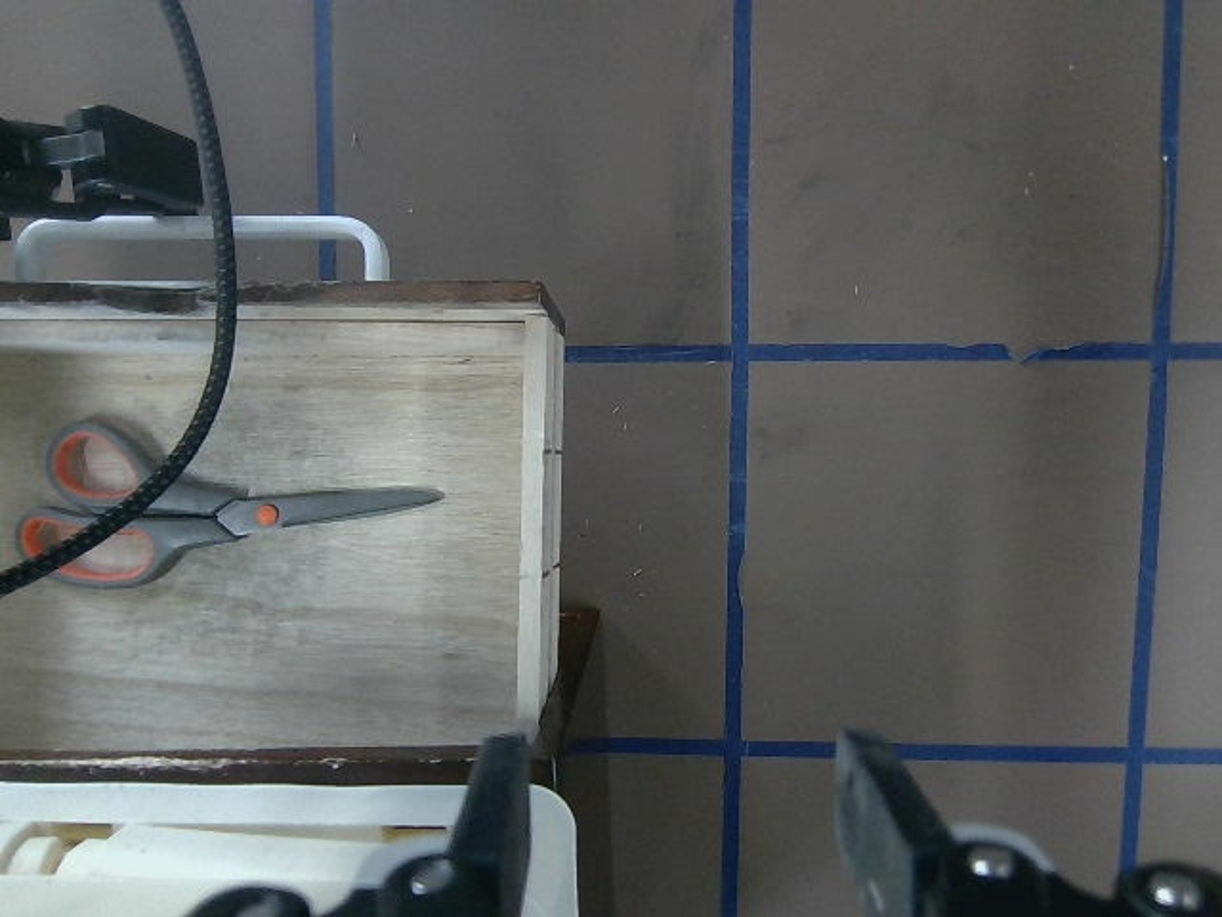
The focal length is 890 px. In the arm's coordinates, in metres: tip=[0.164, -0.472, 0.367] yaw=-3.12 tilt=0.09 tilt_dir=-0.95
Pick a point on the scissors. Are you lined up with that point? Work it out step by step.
Scissors: pixel (96, 467)
Spot straight below the gripper: (674, 540)
Offset right in the image ≈ -0.278 m
Offset up in the image ≈ 0.052 m
Image right, in the arm's axes = (cos(yaw), sin(yaw)) = (cos(-3.12), sin(-3.12)) = (-1.000, -0.022)
Image up, in the arm's axes = (-sin(yaw), cos(yaw)) = (0.022, -1.000)
Move = offset right · image right + offset up · image up = -0.278 · (-1.000, -0.022) + 0.052 · (0.022, -1.000) = (0.279, -0.046) m
New position = tip + move = (0.164, -0.472) + (0.279, -0.046) = (0.443, -0.518) m
Distance to move = √(0.279² + (-0.046)²) = 0.283 m
Lined up (within 0.02 m)? 0.283 ≥ 0.02, so no
